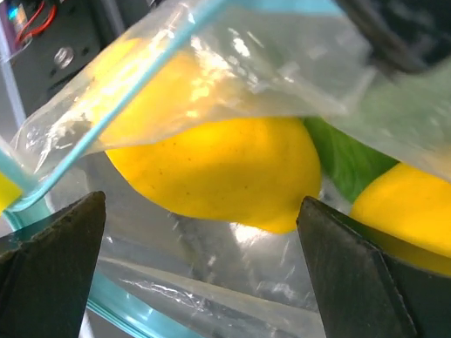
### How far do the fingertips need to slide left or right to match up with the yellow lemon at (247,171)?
1.9 centimeters to the right.

